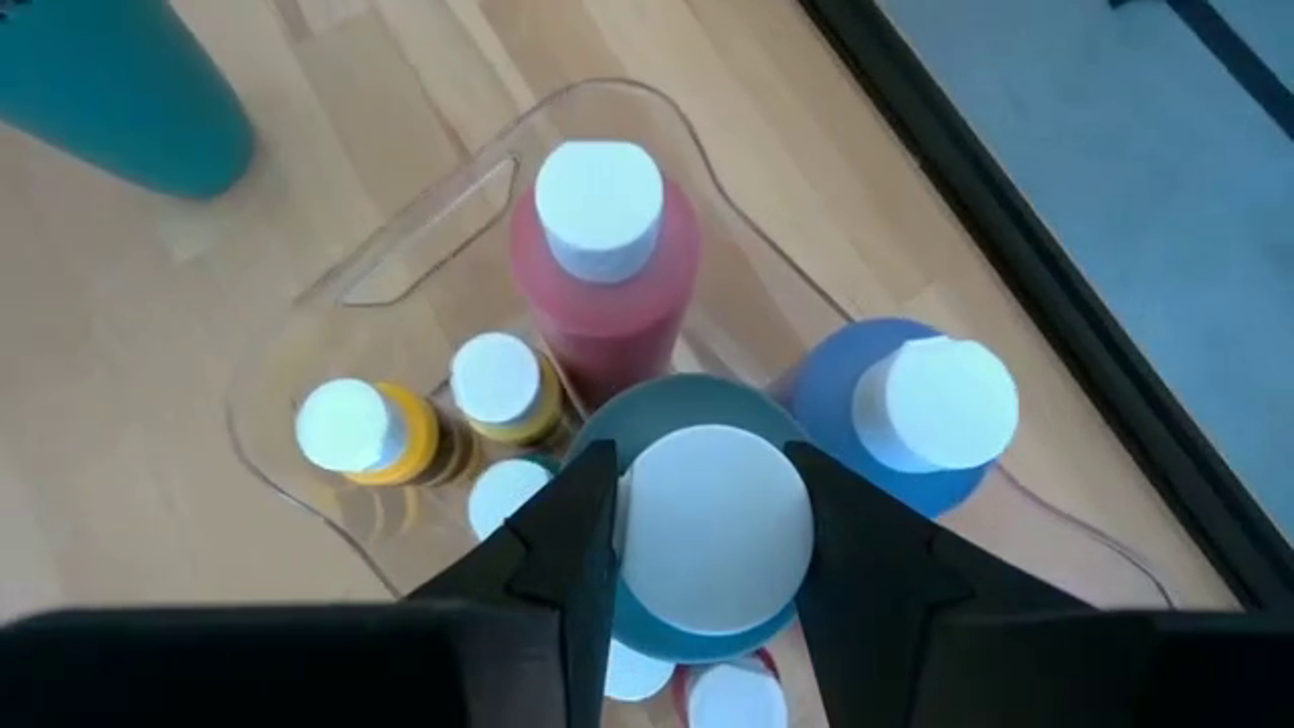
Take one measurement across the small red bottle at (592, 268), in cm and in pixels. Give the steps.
Real span ≈ 4.7 cm
Edges: (530, 301), (695, 215)
Span in the image = √((695 − 530)² + (301 − 215)²) = 186 px
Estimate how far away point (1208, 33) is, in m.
1.328
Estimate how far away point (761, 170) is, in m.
0.322
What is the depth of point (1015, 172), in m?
1.252
